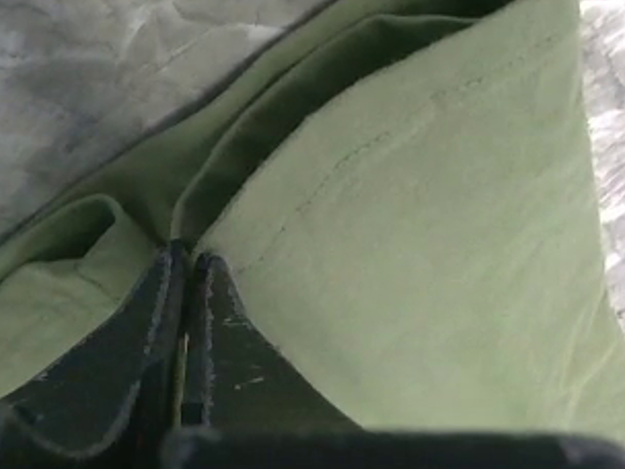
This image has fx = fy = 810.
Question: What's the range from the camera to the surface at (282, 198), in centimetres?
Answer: 18.7cm

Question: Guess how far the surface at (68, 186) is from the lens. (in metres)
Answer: 0.171m

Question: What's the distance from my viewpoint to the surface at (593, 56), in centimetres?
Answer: 23.3cm

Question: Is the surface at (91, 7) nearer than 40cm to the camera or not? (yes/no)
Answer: yes

